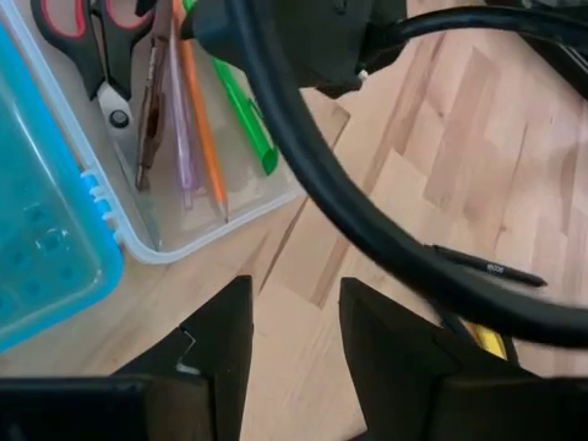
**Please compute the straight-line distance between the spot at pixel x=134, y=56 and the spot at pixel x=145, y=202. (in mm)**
Looks like 98 mm.

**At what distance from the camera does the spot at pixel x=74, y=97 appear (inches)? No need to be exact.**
Close to 9 in.

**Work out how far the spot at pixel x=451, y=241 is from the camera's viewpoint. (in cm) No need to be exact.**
Maybe 35 cm.

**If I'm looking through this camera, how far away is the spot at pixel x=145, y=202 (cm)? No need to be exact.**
It's about 23 cm away.

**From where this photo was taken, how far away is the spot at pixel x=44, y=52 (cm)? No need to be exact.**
It's roughly 22 cm from the lens.

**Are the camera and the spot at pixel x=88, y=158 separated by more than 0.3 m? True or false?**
false

